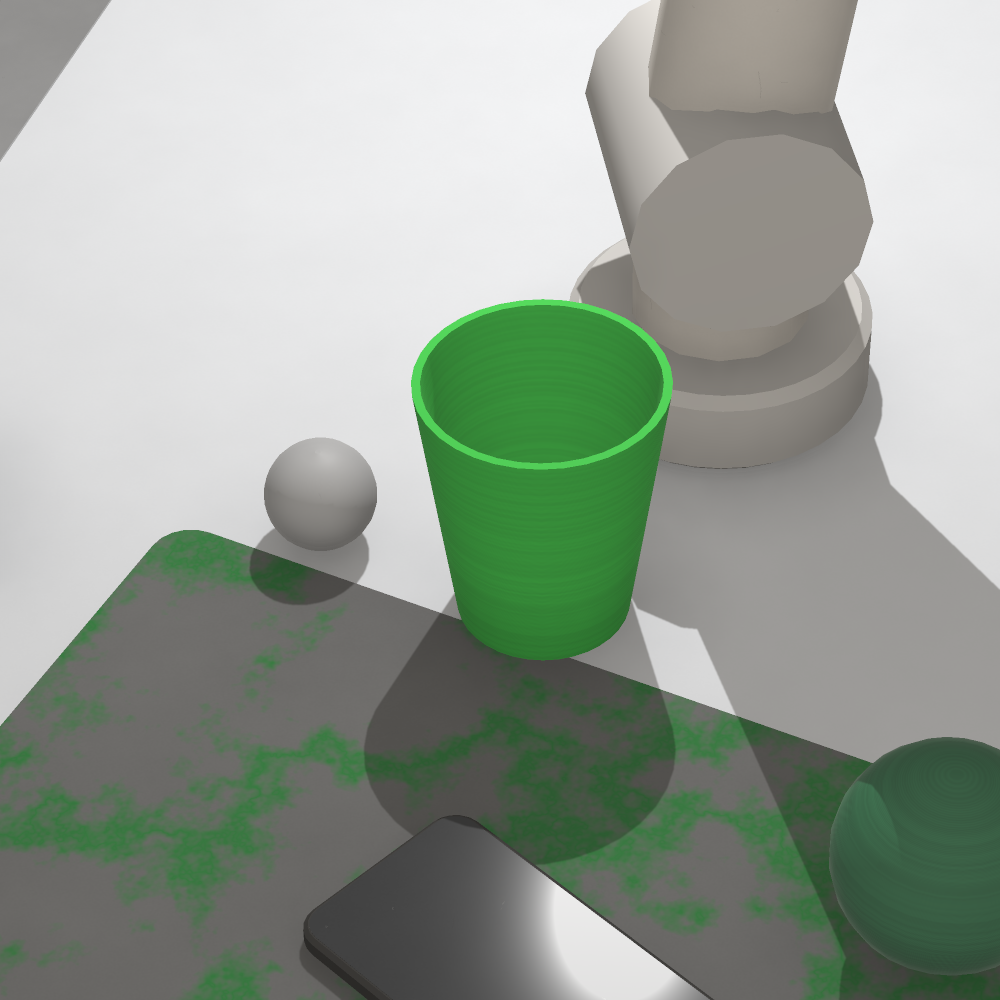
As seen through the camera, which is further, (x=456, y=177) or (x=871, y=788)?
(x=456, y=177)

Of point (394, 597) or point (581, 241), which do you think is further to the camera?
point (581, 241)

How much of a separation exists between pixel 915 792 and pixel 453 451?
7.47 inches

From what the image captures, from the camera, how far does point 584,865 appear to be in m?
1.103

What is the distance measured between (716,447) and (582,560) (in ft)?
0.381

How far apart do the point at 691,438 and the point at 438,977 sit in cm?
25.6

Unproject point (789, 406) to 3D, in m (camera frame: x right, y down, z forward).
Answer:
(0.103, -0.033, 1.224)

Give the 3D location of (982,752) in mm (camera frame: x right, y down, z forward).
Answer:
(147, 77, 1042)

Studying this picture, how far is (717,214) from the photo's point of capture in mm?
1170

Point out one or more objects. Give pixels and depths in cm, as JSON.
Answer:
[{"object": "ball", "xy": [320, 494], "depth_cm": 118.6}]

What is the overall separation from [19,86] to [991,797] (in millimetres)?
1823

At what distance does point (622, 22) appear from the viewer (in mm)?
1222

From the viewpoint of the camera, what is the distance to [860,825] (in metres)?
1.035

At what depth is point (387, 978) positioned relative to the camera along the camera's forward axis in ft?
3.473

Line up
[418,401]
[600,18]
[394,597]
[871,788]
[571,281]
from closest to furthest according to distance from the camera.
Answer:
[871,788], [418,401], [394,597], [571,281], [600,18]

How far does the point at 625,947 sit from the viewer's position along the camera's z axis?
1066 millimetres

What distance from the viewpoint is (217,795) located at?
3.699ft

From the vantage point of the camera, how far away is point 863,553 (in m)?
1.209
